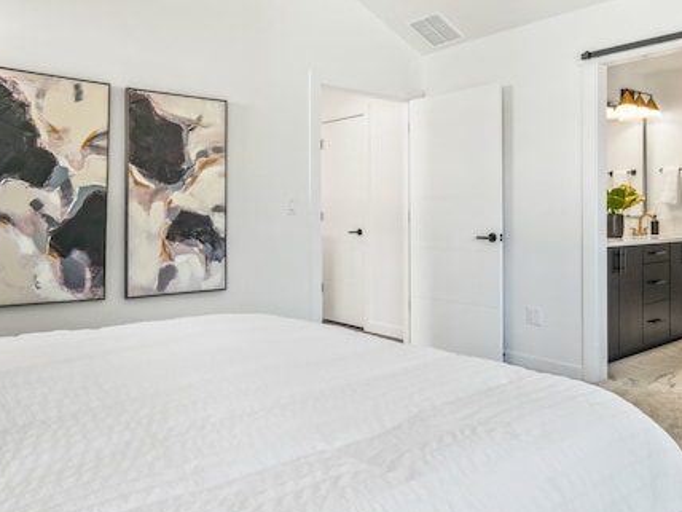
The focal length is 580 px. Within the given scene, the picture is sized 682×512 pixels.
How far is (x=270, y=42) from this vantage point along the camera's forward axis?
3.63 meters

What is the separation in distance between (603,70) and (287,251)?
89.0 inches

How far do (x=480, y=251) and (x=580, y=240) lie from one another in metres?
0.70

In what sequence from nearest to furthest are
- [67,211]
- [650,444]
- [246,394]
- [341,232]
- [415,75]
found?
[650,444] → [246,394] → [67,211] → [415,75] → [341,232]

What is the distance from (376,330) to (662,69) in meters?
3.50

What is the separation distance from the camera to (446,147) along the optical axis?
13.5 feet

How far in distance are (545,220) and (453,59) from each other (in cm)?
144

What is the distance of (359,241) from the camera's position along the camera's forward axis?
5422mm

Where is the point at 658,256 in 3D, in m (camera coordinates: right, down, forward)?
(2.41, 0.00, 4.20)

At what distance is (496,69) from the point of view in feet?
12.9

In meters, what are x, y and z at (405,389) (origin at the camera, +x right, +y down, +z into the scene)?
(0.14, 0.29, 1.29)

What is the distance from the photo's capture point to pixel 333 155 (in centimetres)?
565

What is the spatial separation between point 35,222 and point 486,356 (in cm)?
270

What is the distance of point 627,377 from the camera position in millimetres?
3581

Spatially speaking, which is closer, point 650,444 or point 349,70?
point 650,444

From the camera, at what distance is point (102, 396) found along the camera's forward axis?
1.36 m

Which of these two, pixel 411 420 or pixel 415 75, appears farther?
pixel 415 75

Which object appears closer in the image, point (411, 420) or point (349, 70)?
point (411, 420)

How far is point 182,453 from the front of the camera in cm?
101

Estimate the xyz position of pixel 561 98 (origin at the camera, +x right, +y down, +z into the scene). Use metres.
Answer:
(1.41, -1.01, 3.56)

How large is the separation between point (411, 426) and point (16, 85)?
260 cm

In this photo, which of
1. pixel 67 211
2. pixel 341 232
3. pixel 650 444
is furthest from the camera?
pixel 341 232

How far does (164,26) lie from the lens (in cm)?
326
